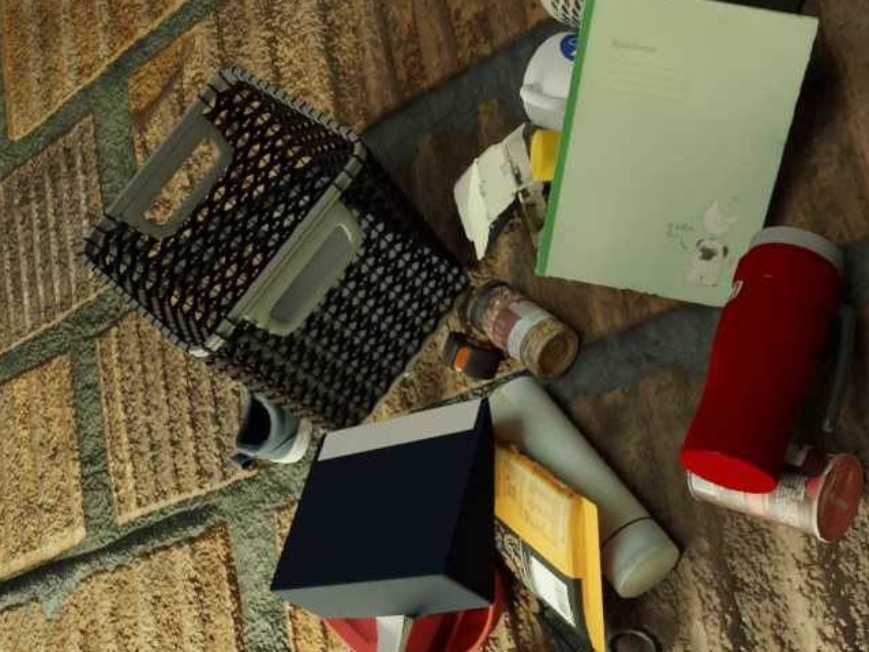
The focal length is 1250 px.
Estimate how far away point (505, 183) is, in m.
1.245
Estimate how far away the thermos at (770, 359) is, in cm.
97.5
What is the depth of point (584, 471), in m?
1.111
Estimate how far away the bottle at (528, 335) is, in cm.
120.9
